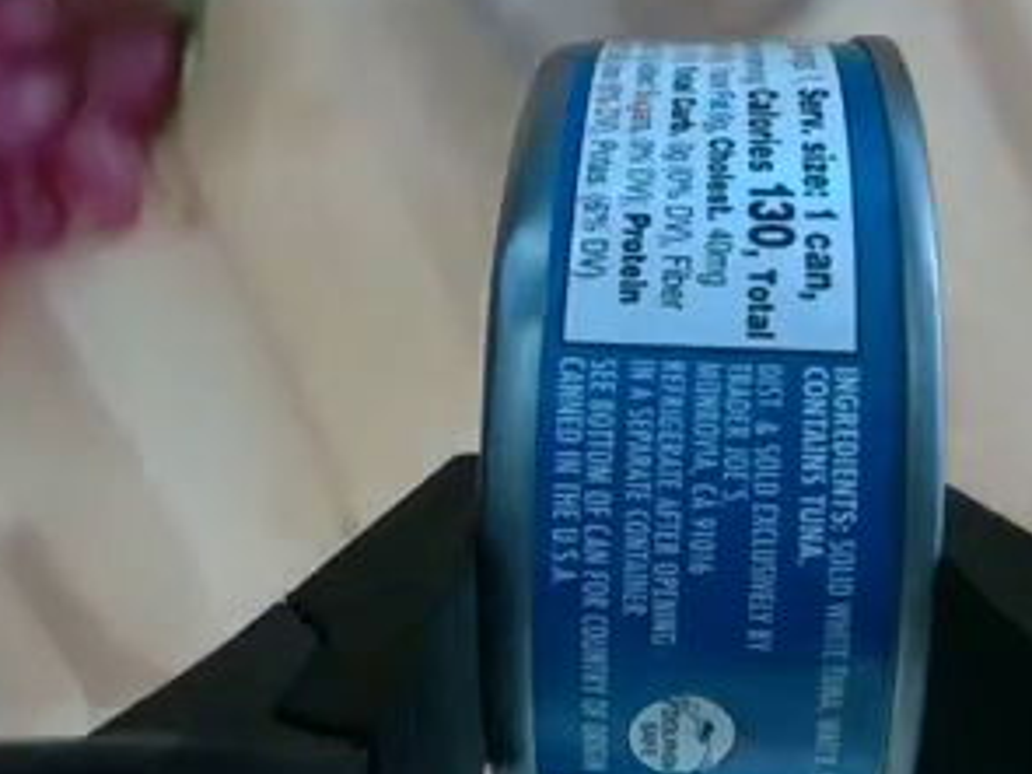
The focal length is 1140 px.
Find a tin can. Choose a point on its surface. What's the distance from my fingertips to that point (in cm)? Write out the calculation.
Where the fingertips would meet: pixel (697, 517), depth ≈ 10.9 cm
Tin can: pixel (711, 387), depth ≈ 8.1 cm
Ahead = object depth - fingertip depth = 8.1 - 10.9 = -2.8 cm
Right of the fingertips ≈ -0.2 cm
Down from the fingertips ≈ -1.4 cm
Distance = √(ahead² + right² + down²) = √((-2.8)² + (-0.2)² + (-1.4)²) = 3.1 cm
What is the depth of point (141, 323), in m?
0.293
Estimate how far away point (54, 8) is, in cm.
24.3
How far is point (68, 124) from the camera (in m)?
0.249
